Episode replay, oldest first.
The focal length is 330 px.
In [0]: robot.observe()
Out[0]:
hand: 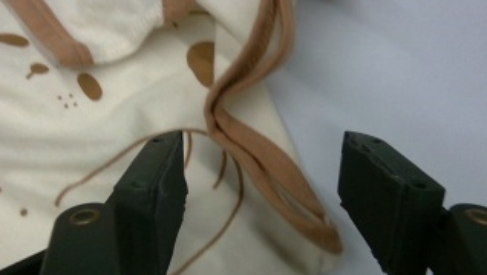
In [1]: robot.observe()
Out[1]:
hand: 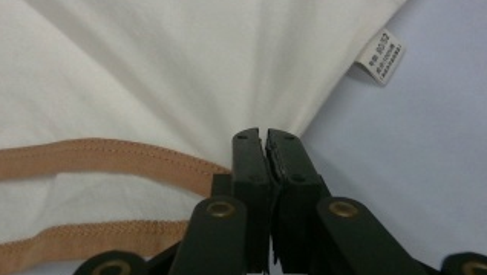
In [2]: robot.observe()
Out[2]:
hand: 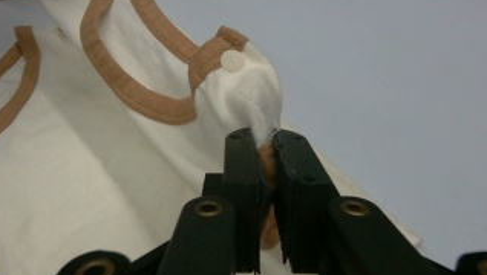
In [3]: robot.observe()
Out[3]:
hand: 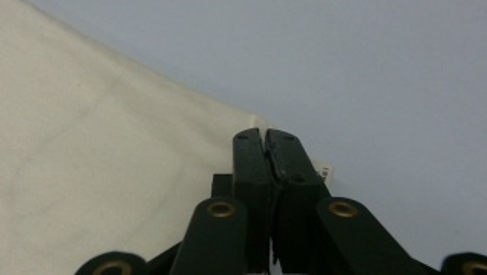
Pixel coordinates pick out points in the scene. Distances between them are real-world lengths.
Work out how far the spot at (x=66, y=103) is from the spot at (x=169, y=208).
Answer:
7.1 cm.
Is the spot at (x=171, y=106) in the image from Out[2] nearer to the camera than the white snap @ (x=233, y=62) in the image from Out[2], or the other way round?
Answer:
The white snap @ (x=233, y=62) in the image from Out[2].
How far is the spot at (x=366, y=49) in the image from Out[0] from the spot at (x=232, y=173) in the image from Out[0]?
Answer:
8.5 cm.
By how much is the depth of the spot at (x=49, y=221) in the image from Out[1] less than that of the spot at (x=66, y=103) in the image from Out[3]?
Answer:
2.5 cm.
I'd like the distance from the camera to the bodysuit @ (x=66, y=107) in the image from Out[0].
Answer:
11.6 cm.
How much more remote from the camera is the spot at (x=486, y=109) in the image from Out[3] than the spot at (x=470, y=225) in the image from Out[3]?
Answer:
3.3 cm.
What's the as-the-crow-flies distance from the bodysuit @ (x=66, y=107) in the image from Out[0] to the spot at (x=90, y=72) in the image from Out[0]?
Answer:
1.7 cm.
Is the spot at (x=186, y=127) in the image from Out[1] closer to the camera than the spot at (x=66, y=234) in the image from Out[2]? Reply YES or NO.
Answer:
YES.
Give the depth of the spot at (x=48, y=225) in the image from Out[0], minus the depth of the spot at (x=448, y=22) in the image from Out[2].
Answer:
-18.9 cm.
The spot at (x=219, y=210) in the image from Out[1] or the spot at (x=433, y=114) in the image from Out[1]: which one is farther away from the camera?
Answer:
The spot at (x=433, y=114) in the image from Out[1].
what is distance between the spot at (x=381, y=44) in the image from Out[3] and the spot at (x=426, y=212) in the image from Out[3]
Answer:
9.2 cm.
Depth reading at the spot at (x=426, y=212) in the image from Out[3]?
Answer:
13.8 cm.
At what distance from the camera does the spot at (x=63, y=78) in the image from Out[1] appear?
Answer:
13.4 cm.
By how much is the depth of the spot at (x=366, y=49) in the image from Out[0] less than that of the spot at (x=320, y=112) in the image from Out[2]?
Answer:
7.9 cm.
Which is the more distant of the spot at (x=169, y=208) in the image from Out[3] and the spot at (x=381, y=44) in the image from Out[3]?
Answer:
The spot at (x=381, y=44) in the image from Out[3].
